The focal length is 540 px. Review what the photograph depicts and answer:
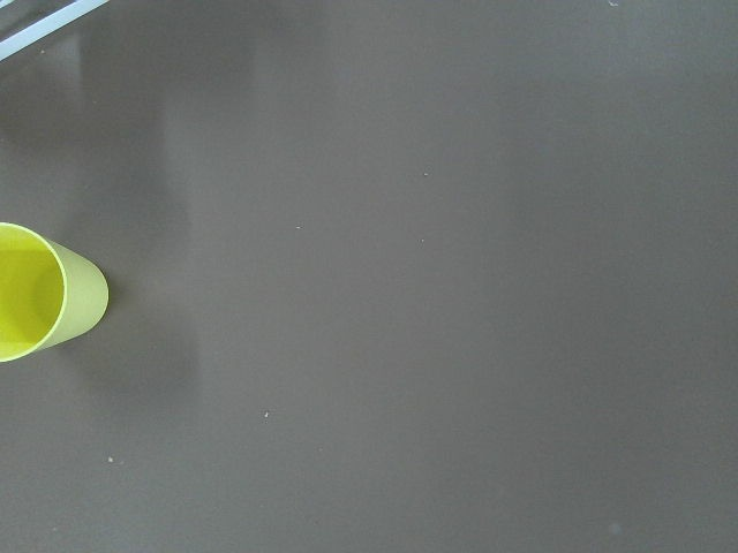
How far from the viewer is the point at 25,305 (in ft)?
1.05

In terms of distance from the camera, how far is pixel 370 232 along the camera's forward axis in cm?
36.3

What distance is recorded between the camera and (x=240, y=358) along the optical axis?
345mm

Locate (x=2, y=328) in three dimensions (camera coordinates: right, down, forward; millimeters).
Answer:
(-202, 27, 295)

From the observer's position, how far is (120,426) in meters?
0.33

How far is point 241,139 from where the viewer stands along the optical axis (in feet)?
1.17

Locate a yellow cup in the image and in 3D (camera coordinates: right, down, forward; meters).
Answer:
[40, 300], at (-0.203, 0.013, 0.330)

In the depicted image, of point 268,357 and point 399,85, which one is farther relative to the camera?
point 399,85

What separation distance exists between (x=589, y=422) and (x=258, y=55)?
337 millimetres

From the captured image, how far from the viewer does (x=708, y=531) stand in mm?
368

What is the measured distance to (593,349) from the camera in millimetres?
378

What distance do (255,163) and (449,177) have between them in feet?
0.44

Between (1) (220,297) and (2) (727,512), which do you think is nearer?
(1) (220,297)

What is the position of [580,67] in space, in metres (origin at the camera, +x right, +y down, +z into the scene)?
(0.158, -0.159, 0.401)

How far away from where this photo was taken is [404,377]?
1.165 feet

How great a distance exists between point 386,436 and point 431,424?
0.03 meters

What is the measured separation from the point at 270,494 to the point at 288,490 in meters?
0.01
